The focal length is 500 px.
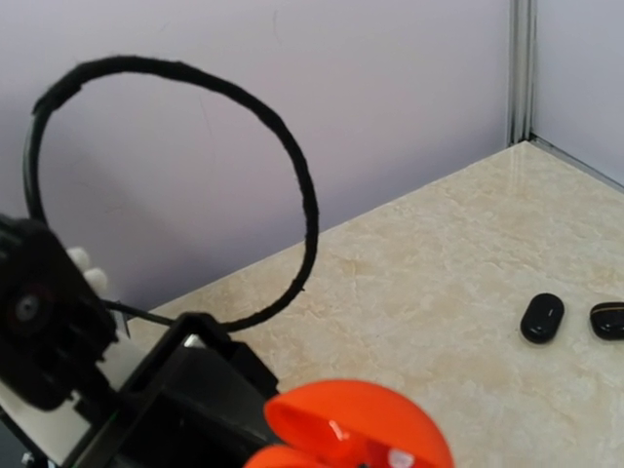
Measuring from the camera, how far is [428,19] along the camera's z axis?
2.227 ft

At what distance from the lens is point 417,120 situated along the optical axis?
767mm

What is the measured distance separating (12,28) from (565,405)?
0.681 meters

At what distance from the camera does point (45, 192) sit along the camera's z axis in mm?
562

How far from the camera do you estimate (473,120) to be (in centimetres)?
82.0

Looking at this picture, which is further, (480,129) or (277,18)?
(480,129)

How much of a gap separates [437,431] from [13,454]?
0.587 m

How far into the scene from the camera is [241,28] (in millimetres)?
571

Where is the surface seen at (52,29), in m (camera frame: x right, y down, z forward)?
(-0.274, -0.220, 0.477)

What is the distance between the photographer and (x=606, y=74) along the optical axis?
0.648m

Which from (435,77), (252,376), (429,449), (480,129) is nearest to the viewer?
(429,449)

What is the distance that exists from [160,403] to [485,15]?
0.765 meters

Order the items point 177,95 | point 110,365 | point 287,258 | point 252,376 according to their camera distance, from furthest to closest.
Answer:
1. point 287,258
2. point 177,95
3. point 252,376
4. point 110,365

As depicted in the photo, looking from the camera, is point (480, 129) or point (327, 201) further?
point (480, 129)

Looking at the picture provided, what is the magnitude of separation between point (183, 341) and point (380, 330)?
40.5 centimetres

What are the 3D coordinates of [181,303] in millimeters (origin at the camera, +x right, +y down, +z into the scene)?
(-169, 93, 656)

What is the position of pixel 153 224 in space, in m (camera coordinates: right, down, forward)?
(-0.207, -0.013, 0.653)

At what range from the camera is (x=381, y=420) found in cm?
10.1

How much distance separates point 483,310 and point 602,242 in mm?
205

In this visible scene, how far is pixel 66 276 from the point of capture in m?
0.123

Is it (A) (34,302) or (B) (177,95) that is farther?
(B) (177,95)

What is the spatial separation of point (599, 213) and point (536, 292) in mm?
189

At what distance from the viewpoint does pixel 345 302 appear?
60.5cm
